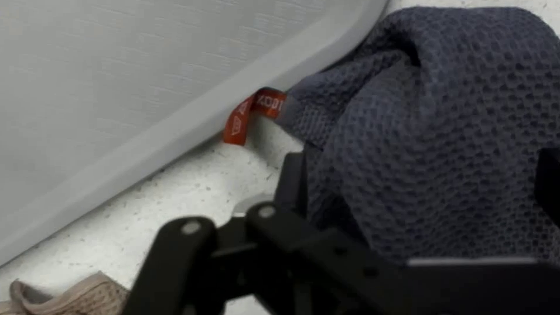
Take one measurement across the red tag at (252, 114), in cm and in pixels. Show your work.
True size ≈ 3.6 cm
Endpoints: (222, 139), (280, 92)
Size in pixels = √((280 - 222)² + (139 - 92)²) = 75 px
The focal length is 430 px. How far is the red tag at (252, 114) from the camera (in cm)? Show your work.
Distance = focal length × true size / size in pixels = 430 × 3.6 / 75 = 20.6 cm
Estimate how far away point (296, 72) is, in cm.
21.1
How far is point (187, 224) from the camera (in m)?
0.108
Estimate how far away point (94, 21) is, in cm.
21.7
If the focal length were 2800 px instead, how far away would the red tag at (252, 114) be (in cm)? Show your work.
Distance = focal length × true size / size in pixels = 2800 × 3.6 / 75 = 134.4 cm
